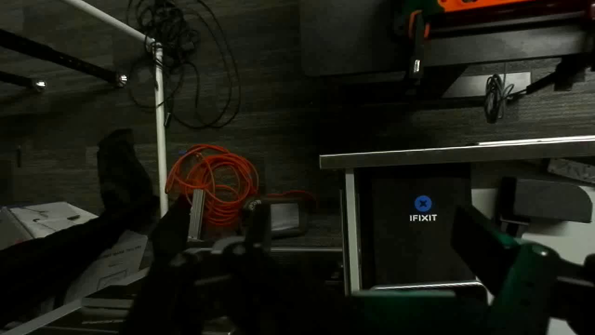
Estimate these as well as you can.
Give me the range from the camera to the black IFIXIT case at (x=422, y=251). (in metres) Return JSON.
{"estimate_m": 0.444}

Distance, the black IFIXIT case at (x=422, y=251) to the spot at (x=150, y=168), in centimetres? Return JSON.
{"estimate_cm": 131.5}

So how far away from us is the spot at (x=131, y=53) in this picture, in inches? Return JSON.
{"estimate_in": 58.6}

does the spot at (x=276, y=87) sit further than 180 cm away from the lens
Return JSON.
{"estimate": false}

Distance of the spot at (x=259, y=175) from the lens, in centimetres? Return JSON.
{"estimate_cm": 138.0}

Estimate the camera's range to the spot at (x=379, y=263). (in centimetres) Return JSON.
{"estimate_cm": 45.6}

